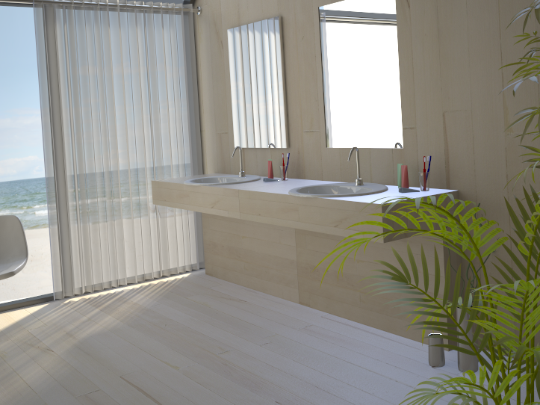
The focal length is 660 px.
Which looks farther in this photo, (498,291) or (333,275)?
(333,275)

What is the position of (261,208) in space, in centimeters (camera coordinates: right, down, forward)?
(-4, 3, 376)

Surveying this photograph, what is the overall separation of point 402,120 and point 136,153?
2.21 meters

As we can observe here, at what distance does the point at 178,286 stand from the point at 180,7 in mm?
2108

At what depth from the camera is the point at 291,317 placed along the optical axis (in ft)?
13.1

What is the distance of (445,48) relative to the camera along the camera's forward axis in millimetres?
3185

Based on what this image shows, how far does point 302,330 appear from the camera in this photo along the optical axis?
148 inches

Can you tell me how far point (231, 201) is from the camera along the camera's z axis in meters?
4.02

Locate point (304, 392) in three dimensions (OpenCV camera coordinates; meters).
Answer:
(0.15, 0.81, 2.94)

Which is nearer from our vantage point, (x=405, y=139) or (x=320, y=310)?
(x=405, y=139)

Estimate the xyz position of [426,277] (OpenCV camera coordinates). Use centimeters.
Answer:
(43, 20, 182)

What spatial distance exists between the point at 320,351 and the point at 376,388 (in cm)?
53

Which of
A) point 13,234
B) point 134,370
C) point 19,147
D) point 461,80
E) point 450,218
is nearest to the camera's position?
point 450,218

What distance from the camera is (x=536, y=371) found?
5.58 ft

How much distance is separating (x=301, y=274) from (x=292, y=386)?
125 centimetres

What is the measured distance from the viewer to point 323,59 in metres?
3.97

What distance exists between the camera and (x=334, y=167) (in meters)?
4.01

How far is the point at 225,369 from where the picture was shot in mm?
3274

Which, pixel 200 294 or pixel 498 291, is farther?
pixel 200 294

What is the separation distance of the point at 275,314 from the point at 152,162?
161cm

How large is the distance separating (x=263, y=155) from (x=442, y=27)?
1.79 m

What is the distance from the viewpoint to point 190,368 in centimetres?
332

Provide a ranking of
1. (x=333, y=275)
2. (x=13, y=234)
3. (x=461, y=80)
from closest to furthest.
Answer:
1. (x=461, y=80)
2. (x=333, y=275)
3. (x=13, y=234)
